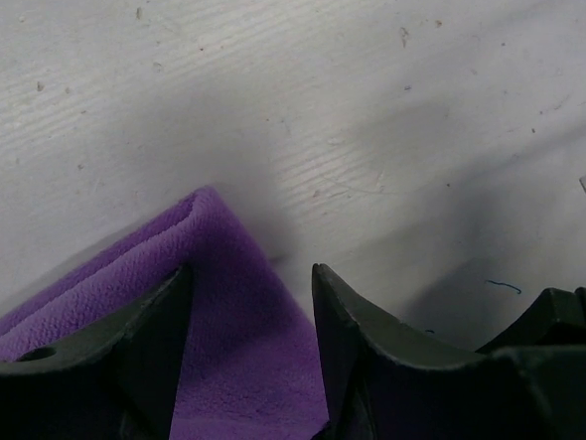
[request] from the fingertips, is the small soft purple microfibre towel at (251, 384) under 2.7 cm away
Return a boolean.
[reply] False
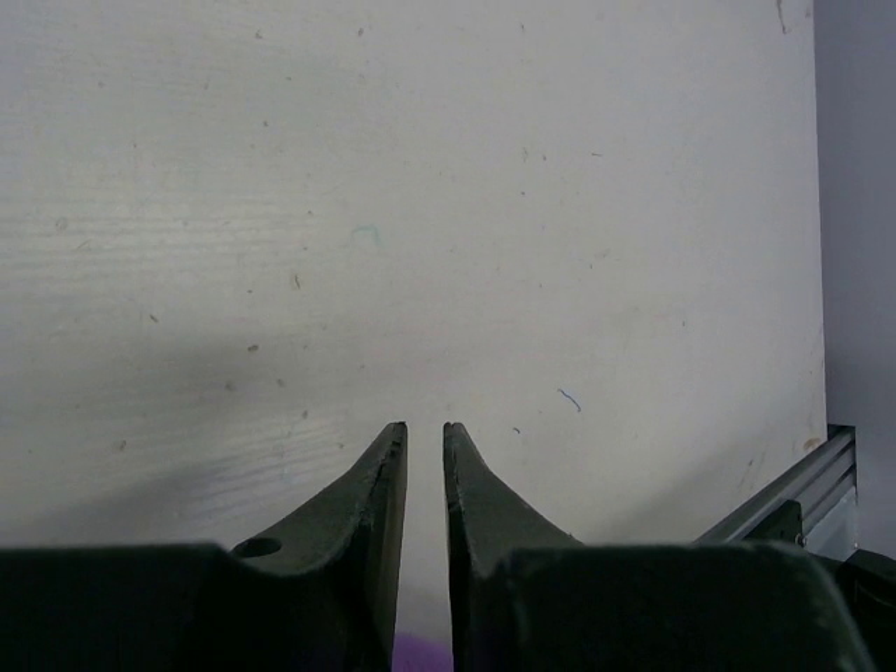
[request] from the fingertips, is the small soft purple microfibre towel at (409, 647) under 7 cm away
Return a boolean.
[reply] False
